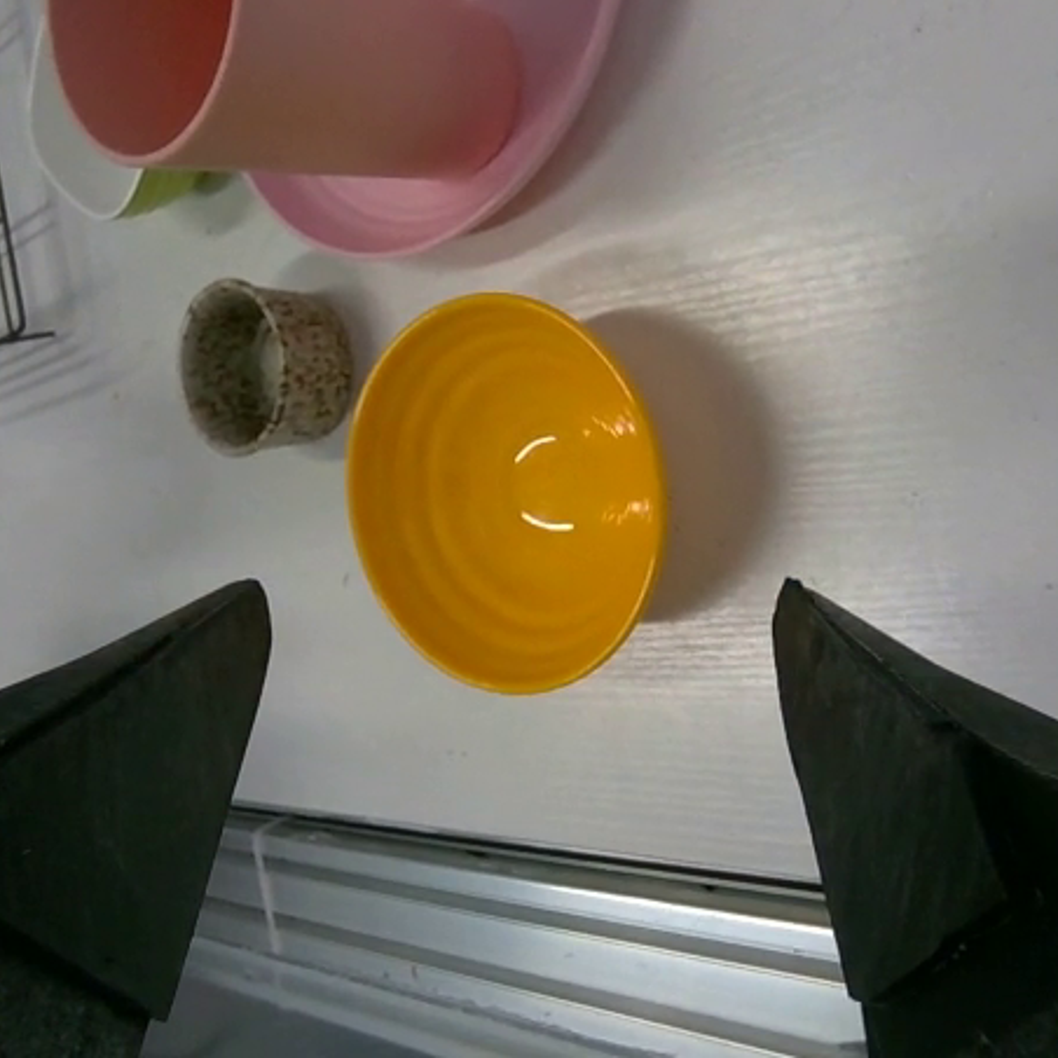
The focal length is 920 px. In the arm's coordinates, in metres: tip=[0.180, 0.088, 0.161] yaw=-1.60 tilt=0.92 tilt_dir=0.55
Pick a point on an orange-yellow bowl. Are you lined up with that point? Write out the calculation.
Orange-yellow bowl: pixel (509, 495)
Going straight down, the gripper lands at: (844, 490)
Error right in the image ≈ -0.116 m
Error up in the image ≈ -0.010 m
Image right, in the arm's axes = (cos(yaw), sin(yaw)) = (cos(-1.60), sin(-1.60)) = (-0.029, -1.000)
Image up, in the arm's axes = (-sin(yaw), cos(yaw)) = (1.000, -0.029)
Move = error right × image right + error up × image up = -0.116 × (-0.029, -1.000) + (-0.010) × (1.000, -0.029) = (-0.007, 0.116) m
New position = tip + move = (0.180, 0.088) + (-0.007, 0.116) = (0.173, 0.204) m
Length of the move = √((-0.007)² + 0.116²) = 0.116 m
Lined up (within 0.02 m)? 0.116 ≥ 0.02, so no
